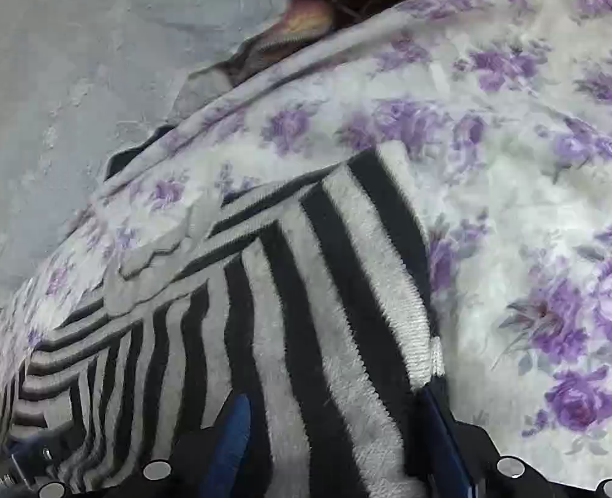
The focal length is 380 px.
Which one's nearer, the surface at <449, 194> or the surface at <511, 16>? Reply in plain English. The surface at <449, 194> is in front.
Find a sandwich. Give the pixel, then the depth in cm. I can't tell, because I don't see any sandwich.
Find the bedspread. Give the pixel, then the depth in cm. <607, 161>, 11.8 cm
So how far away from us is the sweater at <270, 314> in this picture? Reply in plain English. It's roughly 15.8 cm from the lens.
